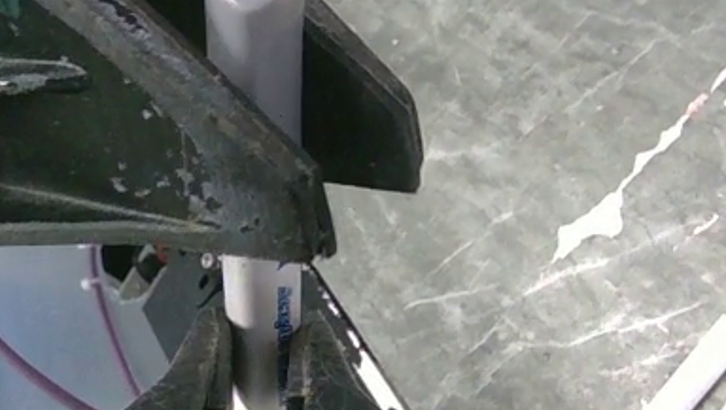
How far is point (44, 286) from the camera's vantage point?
24.95 inches

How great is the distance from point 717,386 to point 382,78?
0.249 m

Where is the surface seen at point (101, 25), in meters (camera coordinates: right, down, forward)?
(-0.031, -0.021, 0.097)

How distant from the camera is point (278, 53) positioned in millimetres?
100

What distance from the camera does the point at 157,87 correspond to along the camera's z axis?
0.098 metres

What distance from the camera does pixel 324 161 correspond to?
0.117 meters

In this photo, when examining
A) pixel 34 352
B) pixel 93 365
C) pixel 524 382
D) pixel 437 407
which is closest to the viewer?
pixel 524 382

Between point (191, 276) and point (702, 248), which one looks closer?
point (702, 248)

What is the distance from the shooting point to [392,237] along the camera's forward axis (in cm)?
41.7

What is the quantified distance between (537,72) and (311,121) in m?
0.282

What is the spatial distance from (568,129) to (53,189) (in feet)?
0.915

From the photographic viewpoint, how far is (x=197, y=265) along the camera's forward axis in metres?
0.506

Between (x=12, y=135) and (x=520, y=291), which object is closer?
(x=12, y=135)

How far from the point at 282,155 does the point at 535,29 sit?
308mm

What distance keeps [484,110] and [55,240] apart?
0.973ft

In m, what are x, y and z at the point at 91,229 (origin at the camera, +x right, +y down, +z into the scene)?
(-0.040, 0.004, 0.117)

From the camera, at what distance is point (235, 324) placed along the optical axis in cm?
12.9

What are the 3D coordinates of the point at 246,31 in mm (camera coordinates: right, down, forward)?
(-14, -21, 98)

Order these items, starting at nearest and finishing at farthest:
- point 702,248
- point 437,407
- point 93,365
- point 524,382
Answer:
1. point 702,248
2. point 524,382
3. point 437,407
4. point 93,365

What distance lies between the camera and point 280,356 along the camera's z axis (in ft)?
0.388

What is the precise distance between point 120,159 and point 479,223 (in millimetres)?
289

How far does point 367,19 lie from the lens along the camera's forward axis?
45.4 centimetres

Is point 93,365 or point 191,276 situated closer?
point 191,276
